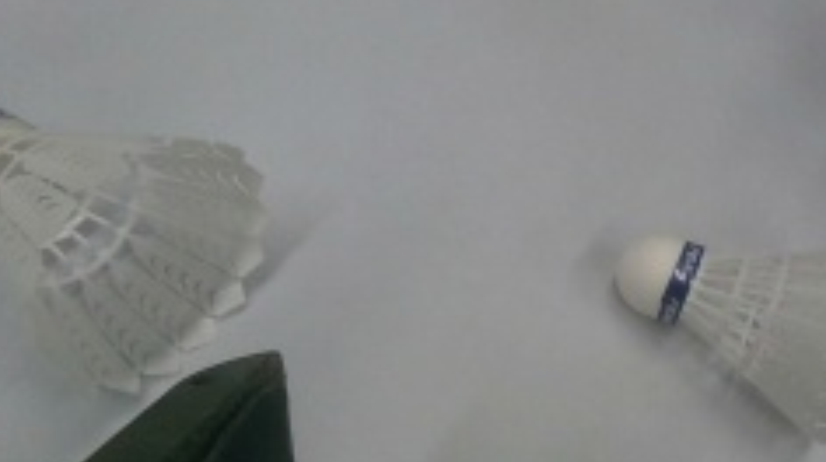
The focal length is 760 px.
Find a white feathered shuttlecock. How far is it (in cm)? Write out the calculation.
Position in the image: (120, 222)
Edge pixels: (56, 343), (92, 136)
Apparent size = √((92 − 56)² + (343 − 136)²) = 210 px
Real size ≈ 4.4 cm
Distance = focal length × real size / apparent size = 760 × 4.4 / 210 = 15.9 cm
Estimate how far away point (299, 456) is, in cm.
19.5
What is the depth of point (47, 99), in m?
0.210
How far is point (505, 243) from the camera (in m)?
0.240
